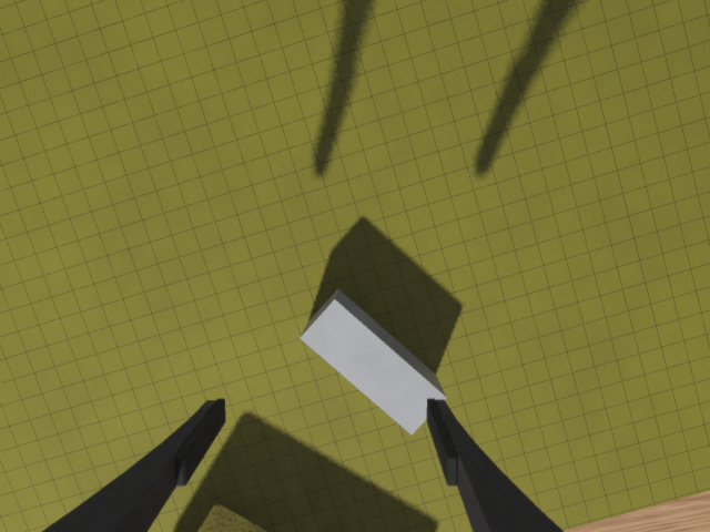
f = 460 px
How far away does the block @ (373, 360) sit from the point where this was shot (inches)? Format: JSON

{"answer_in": 6.9}

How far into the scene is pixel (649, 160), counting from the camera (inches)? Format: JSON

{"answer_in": 7.6}

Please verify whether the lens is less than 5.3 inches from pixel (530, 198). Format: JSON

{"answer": false}

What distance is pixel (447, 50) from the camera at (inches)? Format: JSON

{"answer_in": 7.4}

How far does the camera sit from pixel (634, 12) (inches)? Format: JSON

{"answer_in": 7.3}

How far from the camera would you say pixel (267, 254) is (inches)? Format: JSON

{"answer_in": 7.8}

